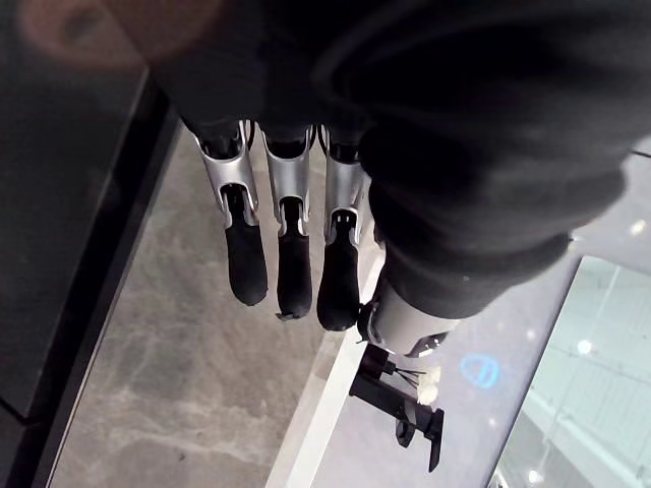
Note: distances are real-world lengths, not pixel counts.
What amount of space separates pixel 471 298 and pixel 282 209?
8.2cm

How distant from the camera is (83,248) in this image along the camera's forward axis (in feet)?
0.643

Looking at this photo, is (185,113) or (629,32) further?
(185,113)

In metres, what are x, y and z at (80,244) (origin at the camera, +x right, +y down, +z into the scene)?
(-0.161, -0.008, 0.196)

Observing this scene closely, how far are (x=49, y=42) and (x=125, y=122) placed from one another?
0.085 metres

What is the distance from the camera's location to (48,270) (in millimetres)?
201

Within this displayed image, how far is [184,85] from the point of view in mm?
75

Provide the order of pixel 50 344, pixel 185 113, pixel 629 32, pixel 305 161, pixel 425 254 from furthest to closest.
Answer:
pixel 50 344 → pixel 305 161 → pixel 185 113 → pixel 425 254 → pixel 629 32

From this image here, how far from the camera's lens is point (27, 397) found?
0.205 metres

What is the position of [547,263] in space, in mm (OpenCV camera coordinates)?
(43, 1, 61)

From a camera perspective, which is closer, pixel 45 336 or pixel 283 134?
pixel 283 134

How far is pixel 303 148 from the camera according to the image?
107mm

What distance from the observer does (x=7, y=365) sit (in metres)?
0.208

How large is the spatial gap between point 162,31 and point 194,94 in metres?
0.017

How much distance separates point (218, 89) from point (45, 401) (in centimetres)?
24.8

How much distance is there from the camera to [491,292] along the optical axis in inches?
2.71

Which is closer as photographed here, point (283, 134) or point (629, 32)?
point (629, 32)

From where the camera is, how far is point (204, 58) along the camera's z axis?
6.6 cm

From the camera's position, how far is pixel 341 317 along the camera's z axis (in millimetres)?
119

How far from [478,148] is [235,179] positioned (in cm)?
8.4

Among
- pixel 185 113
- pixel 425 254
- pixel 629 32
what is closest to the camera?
pixel 629 32

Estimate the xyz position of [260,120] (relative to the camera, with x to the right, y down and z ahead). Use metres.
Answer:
(-0.020, -0.037, 0.082)
